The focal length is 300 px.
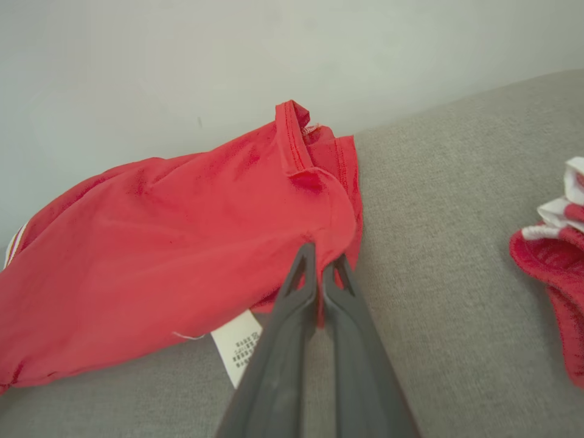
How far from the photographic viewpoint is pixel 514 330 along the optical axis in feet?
0.441

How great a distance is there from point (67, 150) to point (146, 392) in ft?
1.458

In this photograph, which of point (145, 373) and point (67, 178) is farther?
point (67, 178)

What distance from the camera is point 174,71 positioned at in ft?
1.326

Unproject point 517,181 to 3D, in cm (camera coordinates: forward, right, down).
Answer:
(19.5, 16.2, -2.8)

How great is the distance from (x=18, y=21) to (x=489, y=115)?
0.516 m

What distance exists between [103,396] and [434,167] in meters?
0.282

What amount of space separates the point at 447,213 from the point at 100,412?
256mm

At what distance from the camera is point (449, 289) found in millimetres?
159

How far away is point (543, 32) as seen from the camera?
1.127 ft

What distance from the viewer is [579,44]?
1.142 ft

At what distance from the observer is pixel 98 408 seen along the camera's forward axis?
18.5cm

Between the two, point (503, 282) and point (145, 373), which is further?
point (145, 373)

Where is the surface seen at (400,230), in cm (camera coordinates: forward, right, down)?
(19.9, 7.6, 0.7)

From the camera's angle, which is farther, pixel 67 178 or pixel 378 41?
pixel 67 178

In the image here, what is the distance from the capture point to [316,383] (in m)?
0.150

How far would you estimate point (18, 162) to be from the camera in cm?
50.0
